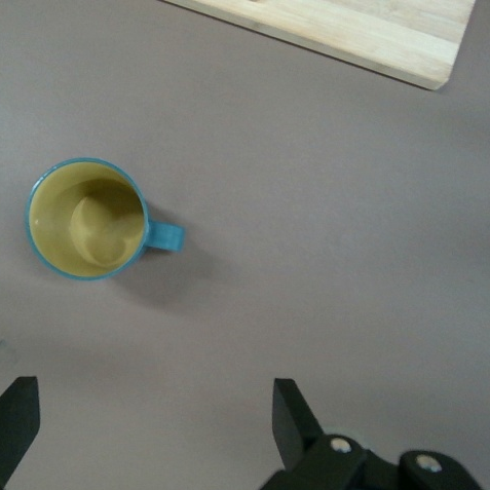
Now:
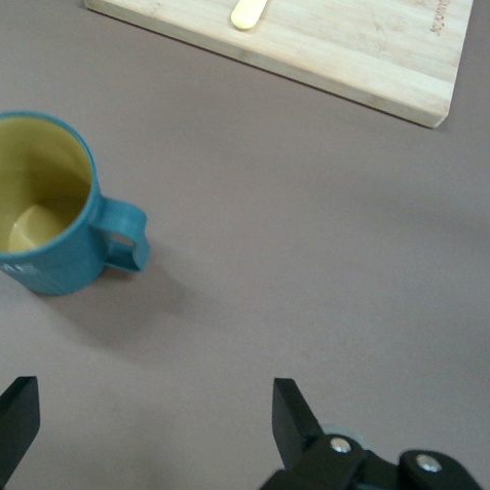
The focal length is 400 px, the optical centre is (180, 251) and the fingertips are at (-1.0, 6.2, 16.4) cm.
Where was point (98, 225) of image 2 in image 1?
[150, 244]
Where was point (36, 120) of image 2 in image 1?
[88, 162]
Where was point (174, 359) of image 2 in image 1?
[207, 312]
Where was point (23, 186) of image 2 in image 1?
[78, 190]
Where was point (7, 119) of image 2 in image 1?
[68, 165]
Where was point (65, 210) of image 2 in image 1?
[110, 198]
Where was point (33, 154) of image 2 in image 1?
[86, 175]
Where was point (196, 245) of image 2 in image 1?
[220, 220]
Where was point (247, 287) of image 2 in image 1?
[263, 252]
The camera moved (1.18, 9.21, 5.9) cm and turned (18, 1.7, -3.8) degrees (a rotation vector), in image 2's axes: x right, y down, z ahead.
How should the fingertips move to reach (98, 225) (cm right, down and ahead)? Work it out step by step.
In image 1: (150, 244)
Lens distortion: small
Corrected for the turn = (150, 244) rotated by (-18, -1.7, 3.8) degrees = (133, 371)
Parallax in y = 371 - 225 = 146 px
Pixels from centre = 371 - 251 = 120 px
Depth = (focal length * move down - pixels from centre * move ahead) / parallax = (400 * 9.21 - 120 * 5.9) / 146 = (3684 - 708) / 146 = 2976 / 146 = 20.4 cm
Right of the camera = (x - centre x) * depth / focal length = (98 - 180) * 20.4 / 400 = -4.2 cm
Down from the camera = (y - centre y) * depth / focal length = (225 - 251) * 20.4 / 400 = -1.3 cm
From the fingertips = (right, down, depth) - fingertips = (-4.2, -1.3, 20.4) - (-1.0, 6.2, 16.4) = (-3.2, -7.5, 4.0) cm
Would closing now pinch that exact spot? no
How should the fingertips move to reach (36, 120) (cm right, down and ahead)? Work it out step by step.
In image 1: (88, 162)
Lens distortion: small
Corrected for the turn = (88, 162) rotated by (-18, -1.7, 3.8) degrees = (79, 283)
Parallax in y = 283 - 120 = 163 px
Pixels from centre = 283 - 251 = 32 px
Depth = (focal length * move down - pixels from centre * move ahead) / parallax = (400 * 9.21 - 32 * 5.9) / 163 = (3684 - 188.8) / 163 = 3495.2 / 163 = 21.4 cm
Right of the camera = (x - centre x) * depth / focal length = (36 - 180) * 21.4 / 400 = -7.7 cm
Down from the camera = (y - centre y) * depth / focal length = (120 - 251) * 21.4 / 400 = -7.0 cm
From the fingertips = (right, down, depth) - fingertips = (-7.7, -7.0, 21.4) - (-1.0, 6.2, 16.4) = (-6.7, -13.2, 5.0) cm
Would closing now pinch that exact spot? no
